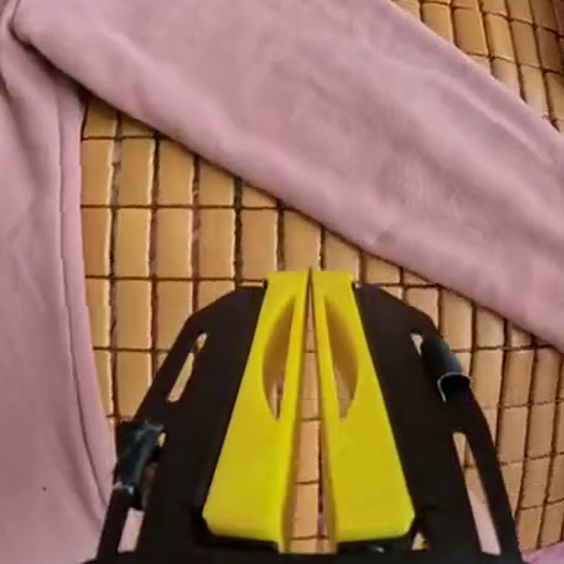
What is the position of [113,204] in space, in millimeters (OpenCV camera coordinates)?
(-87, -39, 200)

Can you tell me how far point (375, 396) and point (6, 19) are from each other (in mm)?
277

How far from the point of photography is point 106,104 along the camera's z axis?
198 millimetres

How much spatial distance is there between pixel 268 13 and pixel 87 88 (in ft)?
0.36

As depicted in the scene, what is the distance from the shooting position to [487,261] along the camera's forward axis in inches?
8.11

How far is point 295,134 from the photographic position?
0.666ft

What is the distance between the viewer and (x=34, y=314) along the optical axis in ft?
0.63

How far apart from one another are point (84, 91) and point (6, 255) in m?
0.10

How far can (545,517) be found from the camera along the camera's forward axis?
8.35 inches

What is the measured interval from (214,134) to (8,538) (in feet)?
0.89

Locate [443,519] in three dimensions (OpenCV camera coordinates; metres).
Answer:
(0.025, 0.038, 0.056)

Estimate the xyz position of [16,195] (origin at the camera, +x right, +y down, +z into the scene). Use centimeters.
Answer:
(-14.0, -4.4, 18.8)

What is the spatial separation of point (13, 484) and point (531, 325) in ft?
1.03

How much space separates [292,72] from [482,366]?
0.19 metres

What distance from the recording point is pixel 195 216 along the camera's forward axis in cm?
20.4

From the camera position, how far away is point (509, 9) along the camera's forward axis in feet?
0.69

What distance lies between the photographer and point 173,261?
0.20 metres

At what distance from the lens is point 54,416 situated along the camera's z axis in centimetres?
19.5
